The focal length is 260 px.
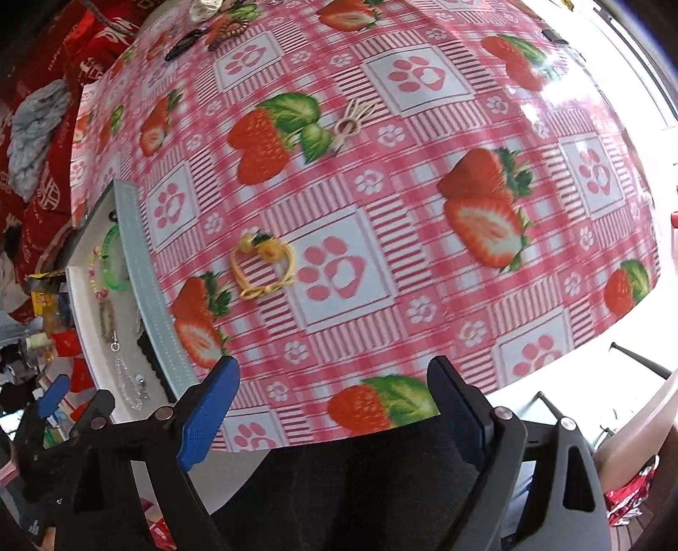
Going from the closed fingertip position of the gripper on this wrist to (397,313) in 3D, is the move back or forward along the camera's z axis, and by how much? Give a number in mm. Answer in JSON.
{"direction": "forward", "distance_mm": 43}

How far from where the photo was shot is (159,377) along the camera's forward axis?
224 mm

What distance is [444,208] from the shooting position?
157 mm

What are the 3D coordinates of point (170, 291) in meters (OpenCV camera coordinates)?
(-0.158, 0.002, 0.219)

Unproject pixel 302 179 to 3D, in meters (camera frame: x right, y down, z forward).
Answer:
(-0.021, -0.080, 0.178)

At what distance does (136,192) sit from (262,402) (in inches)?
10.51

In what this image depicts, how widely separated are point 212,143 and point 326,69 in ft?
0.396

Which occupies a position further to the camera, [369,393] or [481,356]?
[369,393]

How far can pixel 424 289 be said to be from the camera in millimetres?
166

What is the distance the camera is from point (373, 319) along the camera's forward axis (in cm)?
17.6

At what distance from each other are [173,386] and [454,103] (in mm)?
325

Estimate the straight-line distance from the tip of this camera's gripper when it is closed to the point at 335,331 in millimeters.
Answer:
55

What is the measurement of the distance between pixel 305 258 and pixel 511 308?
0.151 metres

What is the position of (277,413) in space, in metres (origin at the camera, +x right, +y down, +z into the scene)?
(-0.047, 0.106, 0.202)

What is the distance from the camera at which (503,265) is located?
14.9cm

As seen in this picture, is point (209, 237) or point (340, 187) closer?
point (340, 187)

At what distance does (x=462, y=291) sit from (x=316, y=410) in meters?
0.141

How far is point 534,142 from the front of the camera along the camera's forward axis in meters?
0.130

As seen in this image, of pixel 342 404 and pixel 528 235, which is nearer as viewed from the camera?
pixel 528 235

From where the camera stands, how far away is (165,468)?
4.6 centimetres

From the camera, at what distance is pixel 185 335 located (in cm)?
21.9

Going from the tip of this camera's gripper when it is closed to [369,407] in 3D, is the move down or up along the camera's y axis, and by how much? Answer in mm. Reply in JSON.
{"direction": "down", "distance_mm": 52}

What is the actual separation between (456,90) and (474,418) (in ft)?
0.706

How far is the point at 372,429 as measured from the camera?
0.592ft

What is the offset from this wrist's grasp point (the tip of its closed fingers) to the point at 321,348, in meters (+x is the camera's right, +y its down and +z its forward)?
(-0.009, 0.006, 0.059)
